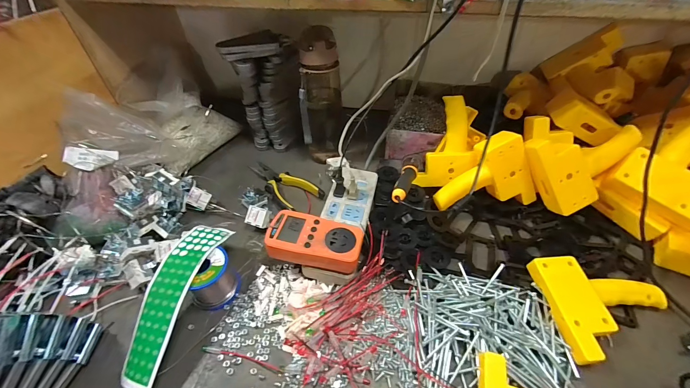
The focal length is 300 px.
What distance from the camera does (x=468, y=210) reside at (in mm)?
527

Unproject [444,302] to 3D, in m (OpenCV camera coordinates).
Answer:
(0.132, 0.144, 0.394)

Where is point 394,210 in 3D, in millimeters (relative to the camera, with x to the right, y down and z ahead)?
(86, 28, 520)

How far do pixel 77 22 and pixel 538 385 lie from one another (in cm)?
85.1

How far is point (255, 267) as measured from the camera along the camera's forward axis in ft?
1.483

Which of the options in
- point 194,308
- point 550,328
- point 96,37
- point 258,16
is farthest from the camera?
point 258,16

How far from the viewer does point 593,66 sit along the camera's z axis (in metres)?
0.557

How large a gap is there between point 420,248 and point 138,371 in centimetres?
39.1

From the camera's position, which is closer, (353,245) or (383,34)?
(353,245)

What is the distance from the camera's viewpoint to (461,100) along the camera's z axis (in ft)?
1.630

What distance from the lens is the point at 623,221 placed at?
48.6 centimetres

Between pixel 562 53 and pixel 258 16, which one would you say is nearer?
pixel 562 53

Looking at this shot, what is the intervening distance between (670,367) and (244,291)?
542 mm

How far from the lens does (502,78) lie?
0.645 metres

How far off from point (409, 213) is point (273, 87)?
35.9 centimetres

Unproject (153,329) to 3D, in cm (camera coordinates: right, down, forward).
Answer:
(-22.7, 16.1, 35.2)

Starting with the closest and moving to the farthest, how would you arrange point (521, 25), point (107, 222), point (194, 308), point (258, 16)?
1. point (194, 308)
2. point (107, 222)
3. point (521, 25)
4. point (258, 16)

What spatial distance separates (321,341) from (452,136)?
0.387m

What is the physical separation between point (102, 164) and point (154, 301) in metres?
0.257

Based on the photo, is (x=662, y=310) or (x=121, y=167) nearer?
(x=662, y=310)

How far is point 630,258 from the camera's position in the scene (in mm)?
441

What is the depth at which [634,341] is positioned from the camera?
380 millimetres

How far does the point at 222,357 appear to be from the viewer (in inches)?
14.36
